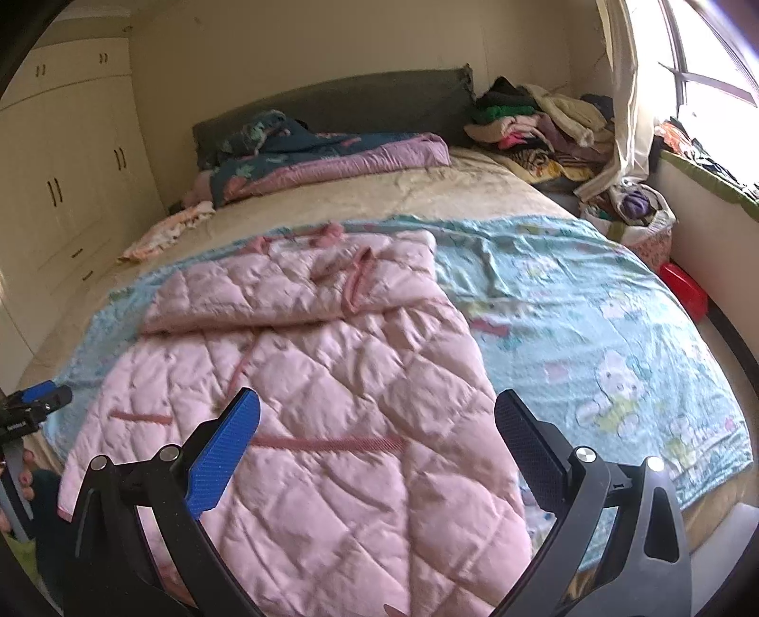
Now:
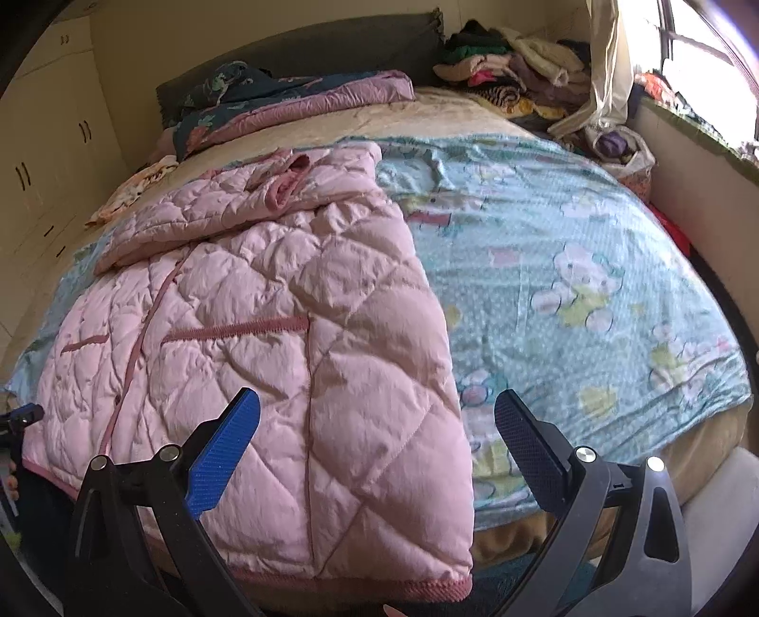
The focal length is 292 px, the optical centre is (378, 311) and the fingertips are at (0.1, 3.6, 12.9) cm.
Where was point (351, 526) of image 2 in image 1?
[447, 600]
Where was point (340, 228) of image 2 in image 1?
[417, 344]
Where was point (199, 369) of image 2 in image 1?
[297, 479]
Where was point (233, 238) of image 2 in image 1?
[304, 336]
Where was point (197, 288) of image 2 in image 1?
[278, 391]
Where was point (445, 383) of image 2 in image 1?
[514, 493]
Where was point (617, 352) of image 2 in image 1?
[639, 449]
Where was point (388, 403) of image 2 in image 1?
[477, 514]
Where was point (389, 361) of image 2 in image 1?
[474, 480]
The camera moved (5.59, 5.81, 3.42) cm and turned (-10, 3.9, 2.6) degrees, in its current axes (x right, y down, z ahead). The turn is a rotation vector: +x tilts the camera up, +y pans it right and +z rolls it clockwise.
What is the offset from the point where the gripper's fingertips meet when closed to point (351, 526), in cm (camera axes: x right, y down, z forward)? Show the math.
Match in image 1: (447, 600)
Lens distortion: too large to triangulate
Depth ≈ 11.0 cm
Right of the camera ≈ -1.3 cm
Down from the camera ≈ 10.2 cm
From the fingertips = (right, down, depth) - fingertips = (-1.3, 10.2, 11.0) - (0.1, 3.6, 12.9) = (-1.4, 6.6, -1.9) cm
Between the fingers? no
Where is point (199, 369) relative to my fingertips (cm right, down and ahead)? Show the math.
Match in image 1: (297, 479)
Lens distortion: too large to triangulate
Depth ≈ 17.5 cm
Right of the camera ≈ -12.6 cm
Down from the camera ≈ 4.1 cm
From the fingertips = (right, down, depth) - fingertips = (-12.6, 4.1, 17.5) - (0.1, 3.6, 12.9) = (-12.7, 0.5, 4.6) cm
Between the fingers? no
